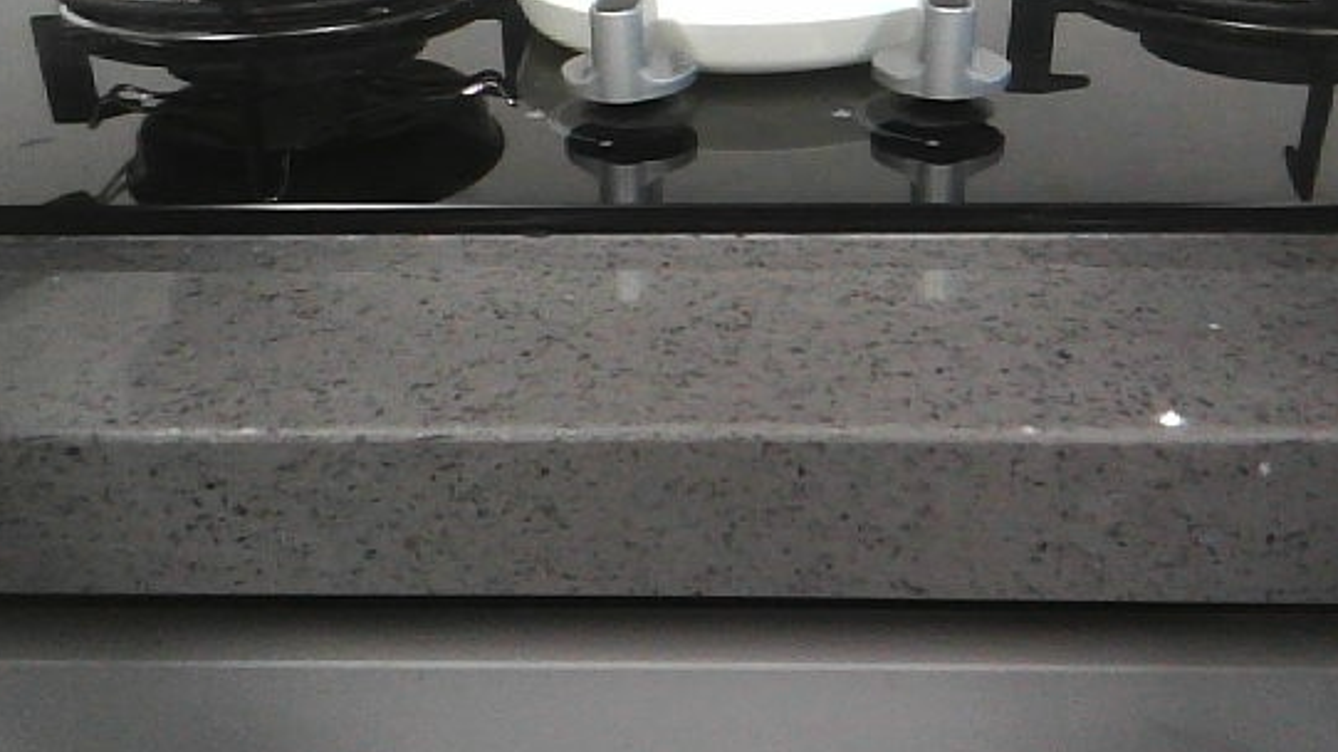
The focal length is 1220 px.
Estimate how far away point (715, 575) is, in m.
0.244
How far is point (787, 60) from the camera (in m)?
0.395
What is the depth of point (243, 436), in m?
0.234
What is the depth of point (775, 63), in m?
0.394
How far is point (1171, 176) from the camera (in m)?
0.853
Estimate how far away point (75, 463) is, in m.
0.236
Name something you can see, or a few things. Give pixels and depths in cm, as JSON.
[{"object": "black glass gas cooktop", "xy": [1146, 144], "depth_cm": 84.4}]
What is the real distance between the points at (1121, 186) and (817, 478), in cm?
66.9
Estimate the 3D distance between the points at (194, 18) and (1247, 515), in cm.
39.8
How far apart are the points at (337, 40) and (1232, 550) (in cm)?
36.0
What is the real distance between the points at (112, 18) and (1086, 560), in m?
0.405
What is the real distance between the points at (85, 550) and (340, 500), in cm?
5.4
